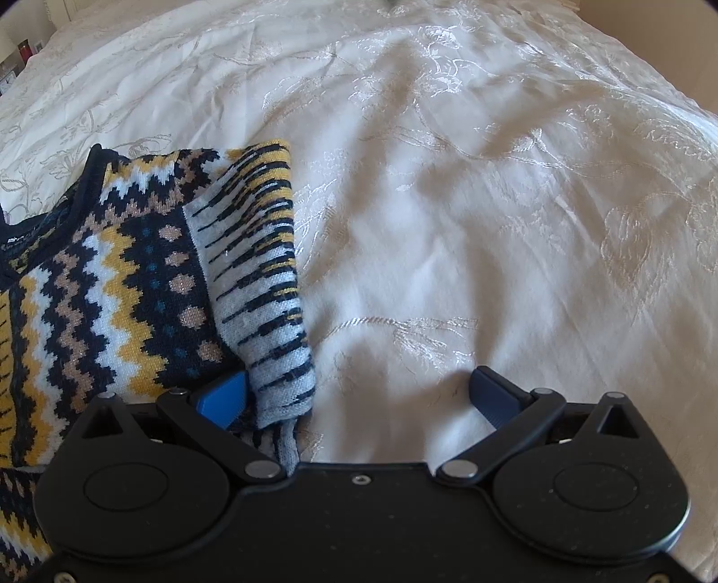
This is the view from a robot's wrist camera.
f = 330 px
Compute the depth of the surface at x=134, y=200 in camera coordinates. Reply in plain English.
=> Along the camera's viewing axis, the surface at x=134, y=200 is 17.1 centimeters out.
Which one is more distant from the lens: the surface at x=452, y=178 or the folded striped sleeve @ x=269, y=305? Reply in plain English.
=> Between the surface at x=452, y=178 and the folded striped sleeve @ x=269, y=305, the greater distance from the camera belongs to the surface at x=452, y=178.
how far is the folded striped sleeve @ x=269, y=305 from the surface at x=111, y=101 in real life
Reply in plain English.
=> The real-world distance between the surface at x=111, y=101 and the folded striped sleeve @ x=269, y=305 is approximately 32.8 centimeters.
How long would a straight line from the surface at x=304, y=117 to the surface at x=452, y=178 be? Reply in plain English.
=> The vector from the surface at x=304, y=117 to the surface at x=452, y=178 has a length of 10.7 centimeters.
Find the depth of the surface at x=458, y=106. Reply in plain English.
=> Measured from the camera, the surface at x=458, y=106 is 20.6 centimeters away.
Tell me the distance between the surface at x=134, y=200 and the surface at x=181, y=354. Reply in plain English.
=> The distance of the surface at x=134, y=200 from the surface at x=181, y=354 is about 11.7 centimeters.
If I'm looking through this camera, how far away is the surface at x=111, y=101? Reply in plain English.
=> The surface at x=111, y=101 lies at roughly 23.3 centimeters from the camera.
